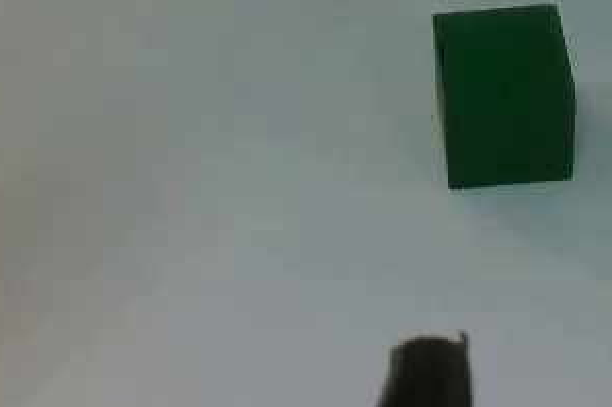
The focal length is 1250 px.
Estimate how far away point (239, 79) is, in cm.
53.5
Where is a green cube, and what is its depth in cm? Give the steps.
Location: (506, 70)
Edges: (499, 11), (514, 181)
Apparent size = √((514 − 499)² + (181 − 11)²) = 171 px
Real size ≈ 6.6 cm
Depth = focal length × real size ÷ apparent size = 1250 × 6.6 ÷ 171 = 48.2 cm
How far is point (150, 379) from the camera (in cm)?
44.2
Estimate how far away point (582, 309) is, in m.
0.450
